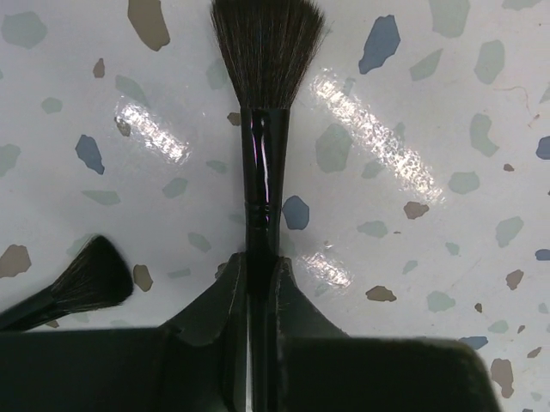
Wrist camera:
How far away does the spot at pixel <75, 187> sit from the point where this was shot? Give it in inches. 5.4 in from the camera.
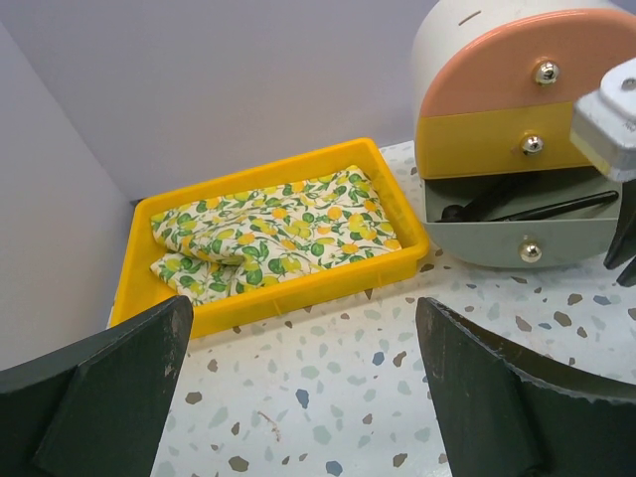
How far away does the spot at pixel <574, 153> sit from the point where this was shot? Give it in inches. 15.9 in from the camera.
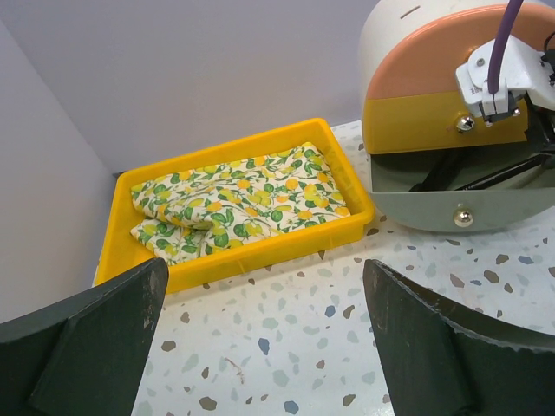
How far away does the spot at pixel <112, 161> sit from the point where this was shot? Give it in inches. 27.3 in from the camera.
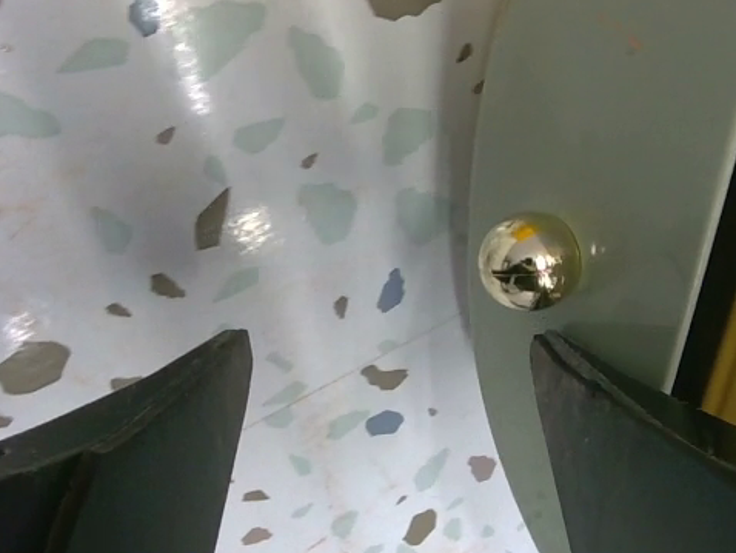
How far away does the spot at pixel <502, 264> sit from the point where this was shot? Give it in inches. 5.2 in from the camera.
